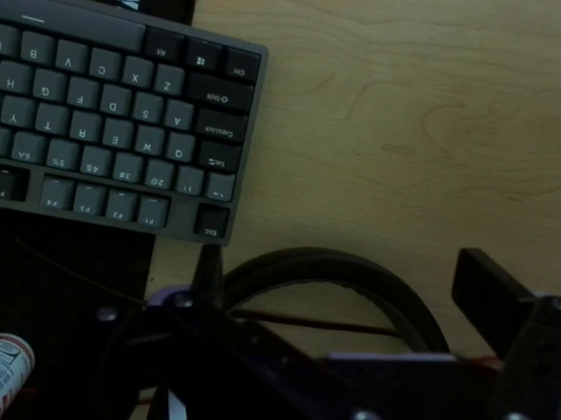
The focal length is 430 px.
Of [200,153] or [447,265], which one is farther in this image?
[447,265]

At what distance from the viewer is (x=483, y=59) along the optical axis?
318mm

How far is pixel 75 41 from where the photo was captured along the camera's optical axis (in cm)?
24.8

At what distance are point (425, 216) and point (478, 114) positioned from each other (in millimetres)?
85

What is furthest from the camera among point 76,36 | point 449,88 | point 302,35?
point 449,88

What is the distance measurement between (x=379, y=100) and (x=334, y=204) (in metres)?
0.082

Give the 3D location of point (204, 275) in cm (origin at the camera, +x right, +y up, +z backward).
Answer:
(-2.4, -2.0, -13.1)

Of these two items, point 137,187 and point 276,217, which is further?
point 276,217

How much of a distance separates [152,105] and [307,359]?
8.36 inches

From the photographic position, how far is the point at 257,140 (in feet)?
0.994

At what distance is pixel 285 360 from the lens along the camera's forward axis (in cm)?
8.5

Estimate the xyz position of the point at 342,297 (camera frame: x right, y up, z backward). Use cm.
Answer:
(4.9, -7.0, -34.1)

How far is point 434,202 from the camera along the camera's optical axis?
0.335 meters

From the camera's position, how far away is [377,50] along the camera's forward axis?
0.305 meters

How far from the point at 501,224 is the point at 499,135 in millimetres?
71

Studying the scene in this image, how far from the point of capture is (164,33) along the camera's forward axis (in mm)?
254

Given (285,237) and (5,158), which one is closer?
(5,158)

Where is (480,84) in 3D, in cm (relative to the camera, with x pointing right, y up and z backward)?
(14.7, 9.2, -32.2)

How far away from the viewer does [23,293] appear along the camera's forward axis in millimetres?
296

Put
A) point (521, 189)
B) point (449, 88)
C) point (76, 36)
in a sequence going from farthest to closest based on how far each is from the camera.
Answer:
1. point (521, 189)
2. point (449, 88)
3. point (76, 36)

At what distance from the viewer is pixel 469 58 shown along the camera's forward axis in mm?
317

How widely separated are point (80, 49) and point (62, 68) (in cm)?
1.6
